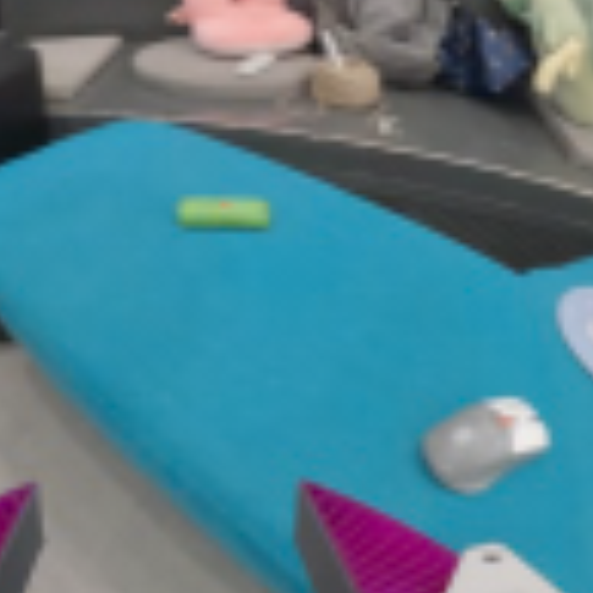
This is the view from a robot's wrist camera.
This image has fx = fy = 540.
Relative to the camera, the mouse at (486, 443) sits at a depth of 407 mm.
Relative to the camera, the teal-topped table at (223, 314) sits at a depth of 534 mm.
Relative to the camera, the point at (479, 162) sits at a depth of 942 mm.
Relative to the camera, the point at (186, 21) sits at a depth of 1208 mm.
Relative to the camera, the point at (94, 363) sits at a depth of 467 mm.
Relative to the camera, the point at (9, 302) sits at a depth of 533 mm.
